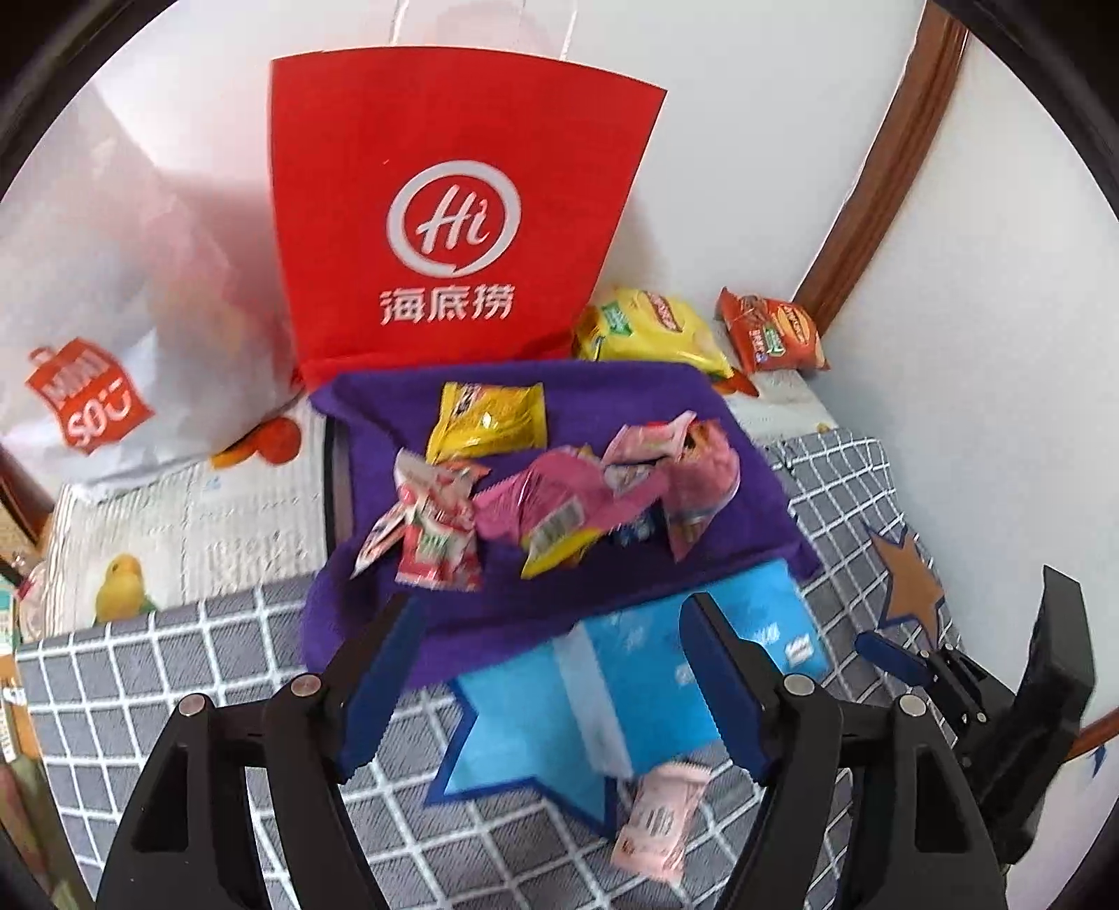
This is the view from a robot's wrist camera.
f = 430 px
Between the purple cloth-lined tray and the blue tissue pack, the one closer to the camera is the blue tissue pack.
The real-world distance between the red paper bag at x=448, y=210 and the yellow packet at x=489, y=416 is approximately 14.0 cm.
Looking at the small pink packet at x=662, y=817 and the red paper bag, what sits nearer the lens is the small pink packet.
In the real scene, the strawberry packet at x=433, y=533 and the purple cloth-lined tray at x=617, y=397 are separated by 22.3 cm, point to point.
